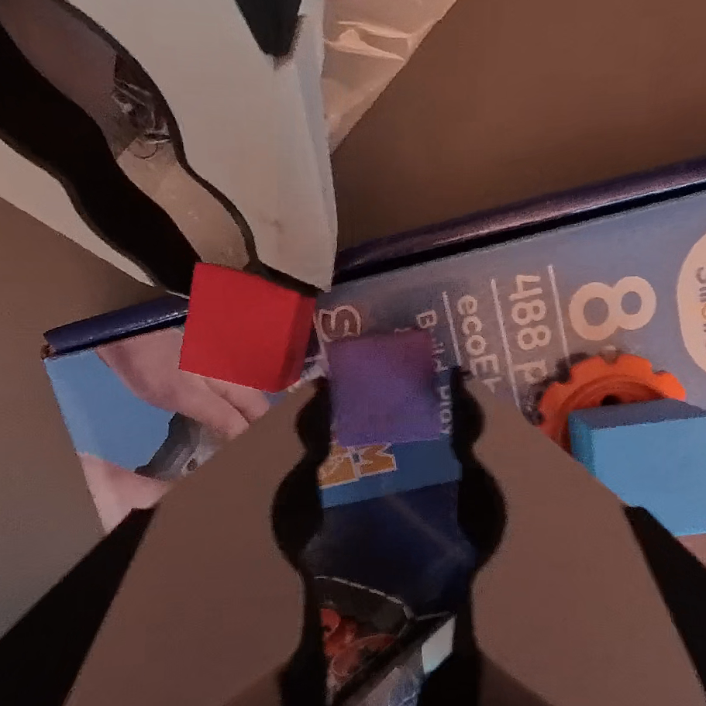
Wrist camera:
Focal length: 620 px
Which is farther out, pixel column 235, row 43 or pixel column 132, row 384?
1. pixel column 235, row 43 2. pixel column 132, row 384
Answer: 2
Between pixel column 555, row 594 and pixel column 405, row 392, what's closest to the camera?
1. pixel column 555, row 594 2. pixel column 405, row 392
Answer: 1
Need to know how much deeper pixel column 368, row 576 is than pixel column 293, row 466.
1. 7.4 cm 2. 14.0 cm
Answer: 1
